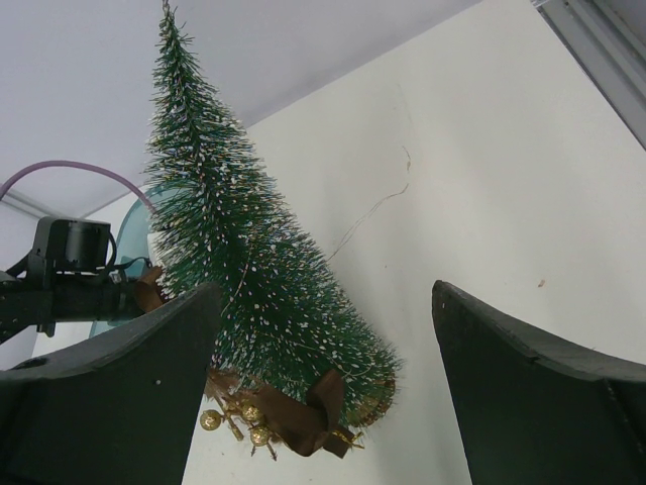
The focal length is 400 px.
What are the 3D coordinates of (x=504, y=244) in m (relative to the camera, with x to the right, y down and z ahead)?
(0.203, -0.001, 0.453)

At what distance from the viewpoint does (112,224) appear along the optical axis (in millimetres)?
902

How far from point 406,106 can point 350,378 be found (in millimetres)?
472

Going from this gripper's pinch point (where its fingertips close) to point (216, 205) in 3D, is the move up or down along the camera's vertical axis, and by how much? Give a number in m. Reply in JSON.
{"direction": "up", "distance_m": 0.037}

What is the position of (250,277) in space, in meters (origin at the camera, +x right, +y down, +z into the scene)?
(-0.041, 0.017, 0.213)

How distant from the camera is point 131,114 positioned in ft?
2.51

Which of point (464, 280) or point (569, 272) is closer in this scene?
point (569, 272)

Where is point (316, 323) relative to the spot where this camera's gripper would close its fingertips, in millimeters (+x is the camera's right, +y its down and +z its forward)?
(-6, 31, 92)

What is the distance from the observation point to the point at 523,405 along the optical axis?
0.262 feet

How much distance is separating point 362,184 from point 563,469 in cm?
53.6

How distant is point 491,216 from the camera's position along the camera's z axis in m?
0.47

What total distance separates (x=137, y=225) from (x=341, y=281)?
42.6 cm

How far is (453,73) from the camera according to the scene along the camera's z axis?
599 millimetres

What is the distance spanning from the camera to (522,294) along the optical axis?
420 millimetres

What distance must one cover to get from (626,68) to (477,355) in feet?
1.87

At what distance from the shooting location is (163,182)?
193mm

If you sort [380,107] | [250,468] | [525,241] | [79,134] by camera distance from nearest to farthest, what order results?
[525,241], [250,468], [380,107], [79,134]

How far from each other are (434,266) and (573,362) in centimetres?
41.7

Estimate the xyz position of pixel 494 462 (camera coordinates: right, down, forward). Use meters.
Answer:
(0.040, 0.053, 0.095)

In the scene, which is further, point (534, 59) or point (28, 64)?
point (28, 64)

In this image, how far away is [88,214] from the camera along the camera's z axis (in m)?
0.99

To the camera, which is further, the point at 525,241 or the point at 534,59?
the point at 534,59

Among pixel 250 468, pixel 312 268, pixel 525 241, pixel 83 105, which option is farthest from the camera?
pixel 83 105

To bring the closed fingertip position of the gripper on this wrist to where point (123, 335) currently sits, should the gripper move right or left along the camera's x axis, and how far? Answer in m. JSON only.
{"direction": "left", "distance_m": 0.047}

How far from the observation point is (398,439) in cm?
41.9

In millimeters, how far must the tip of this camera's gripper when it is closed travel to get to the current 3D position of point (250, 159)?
84

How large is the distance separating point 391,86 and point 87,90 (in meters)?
0.55
